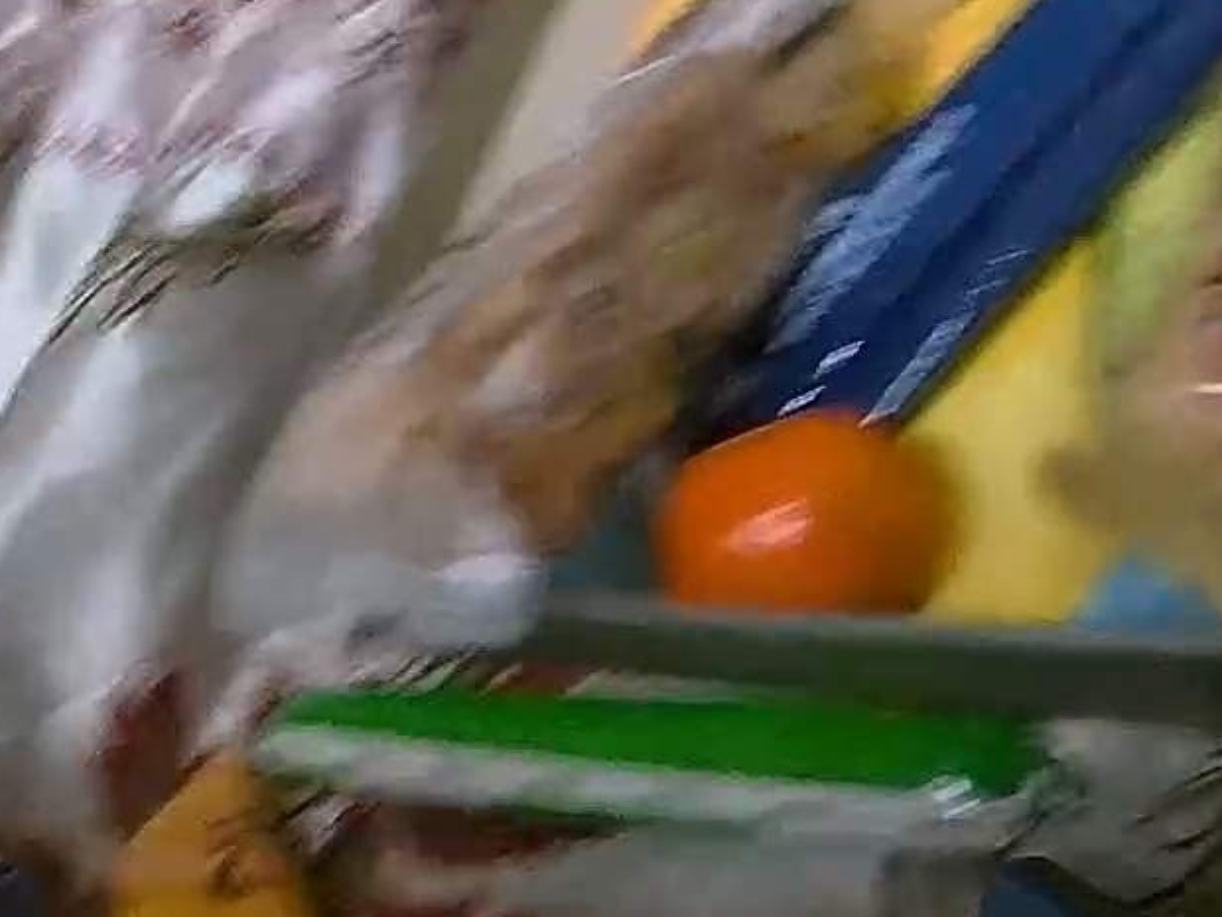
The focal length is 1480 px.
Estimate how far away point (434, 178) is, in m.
0.28
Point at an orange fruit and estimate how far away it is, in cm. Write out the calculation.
Location: (813, 505)
Edge pixels: (659, 511), (949, 511)
Size in the image = 949 - 659 = 290 px
Real size ≈ 3.6 cm
Depth = focal length × real size / size in the image = 1480 × 3.6 / 290 = 18.4 cm
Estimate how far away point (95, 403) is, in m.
0.29
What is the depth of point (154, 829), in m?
0.25
